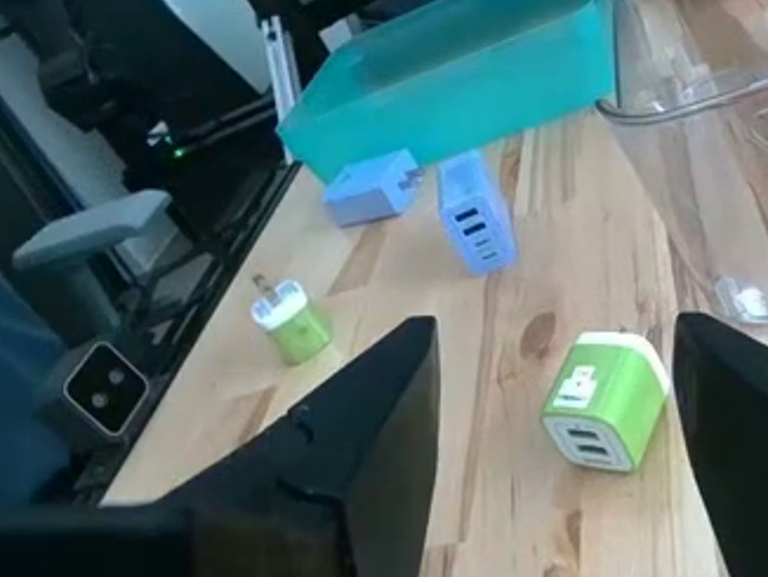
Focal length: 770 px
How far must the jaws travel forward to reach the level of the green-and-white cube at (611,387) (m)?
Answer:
About 0.13 metres, forward only.
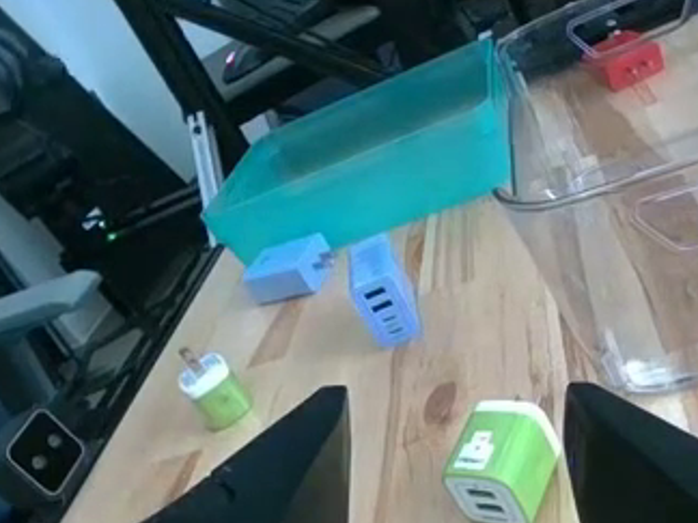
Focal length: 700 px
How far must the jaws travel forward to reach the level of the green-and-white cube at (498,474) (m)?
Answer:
About 0.12 metres, forward only.
